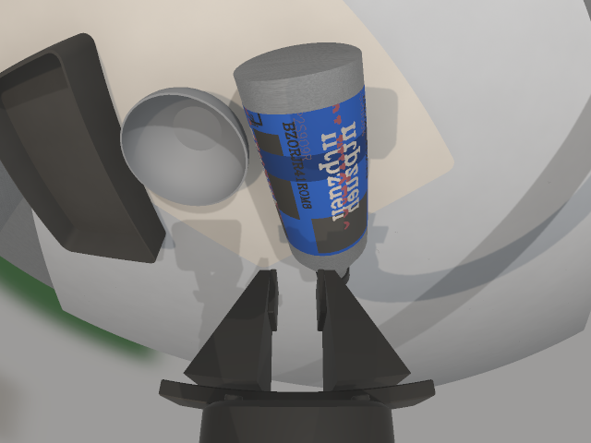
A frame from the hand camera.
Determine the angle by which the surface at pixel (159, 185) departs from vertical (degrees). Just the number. 9
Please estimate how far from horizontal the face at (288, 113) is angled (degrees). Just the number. 9
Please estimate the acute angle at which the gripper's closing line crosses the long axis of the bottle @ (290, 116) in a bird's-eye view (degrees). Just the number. 80
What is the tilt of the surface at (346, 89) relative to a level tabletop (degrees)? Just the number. 42
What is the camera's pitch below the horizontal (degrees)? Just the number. 41
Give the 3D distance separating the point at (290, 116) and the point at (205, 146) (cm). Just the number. 9.9
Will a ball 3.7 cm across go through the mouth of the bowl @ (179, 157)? yes
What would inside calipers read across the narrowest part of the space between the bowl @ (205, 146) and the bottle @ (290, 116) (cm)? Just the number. 0.6
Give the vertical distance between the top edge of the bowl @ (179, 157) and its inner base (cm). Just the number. 3.2
